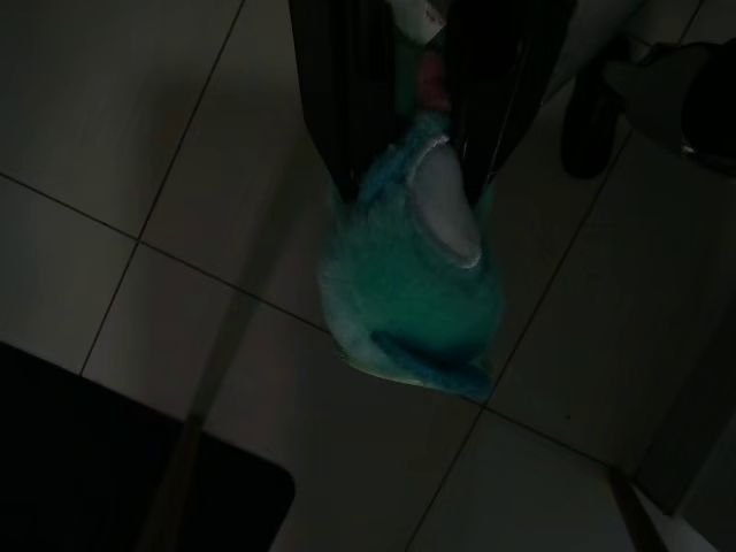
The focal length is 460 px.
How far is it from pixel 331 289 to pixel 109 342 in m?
0.83

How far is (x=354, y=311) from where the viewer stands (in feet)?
0.30

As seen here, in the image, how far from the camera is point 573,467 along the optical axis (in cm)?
81.1

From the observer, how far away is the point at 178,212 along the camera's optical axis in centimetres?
76.0

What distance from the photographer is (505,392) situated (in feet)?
2.58

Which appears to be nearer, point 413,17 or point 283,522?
point 413,17

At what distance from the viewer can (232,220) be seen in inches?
29.85

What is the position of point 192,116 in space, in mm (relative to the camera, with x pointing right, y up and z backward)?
(-287, 276, -742)

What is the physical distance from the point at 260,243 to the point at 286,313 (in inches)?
4.97

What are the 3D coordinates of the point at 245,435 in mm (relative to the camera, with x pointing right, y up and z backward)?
(-218, -268, -811)

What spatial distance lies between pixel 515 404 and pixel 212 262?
575 millimetres

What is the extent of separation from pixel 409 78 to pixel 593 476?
0.92 meters

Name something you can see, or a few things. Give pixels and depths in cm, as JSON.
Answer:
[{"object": "plush toy", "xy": [415, 288], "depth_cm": 7.9}]

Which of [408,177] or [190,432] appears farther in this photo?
[190,432]

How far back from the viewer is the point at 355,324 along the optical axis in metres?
0.09

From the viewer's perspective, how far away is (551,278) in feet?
2.45

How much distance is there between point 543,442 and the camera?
802 mm
